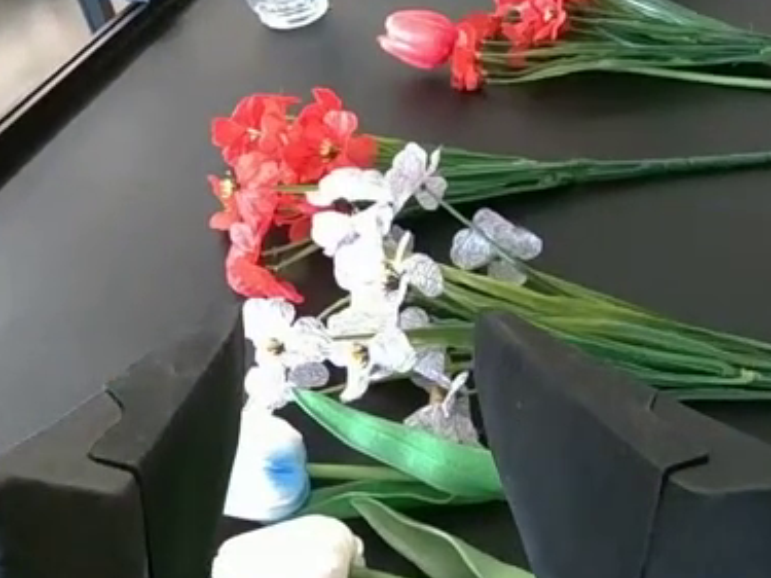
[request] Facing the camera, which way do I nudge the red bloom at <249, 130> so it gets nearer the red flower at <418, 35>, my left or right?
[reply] Left.
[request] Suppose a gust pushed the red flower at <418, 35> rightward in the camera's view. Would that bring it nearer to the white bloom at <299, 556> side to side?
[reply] No.
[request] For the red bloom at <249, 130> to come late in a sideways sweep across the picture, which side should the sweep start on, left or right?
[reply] Right.
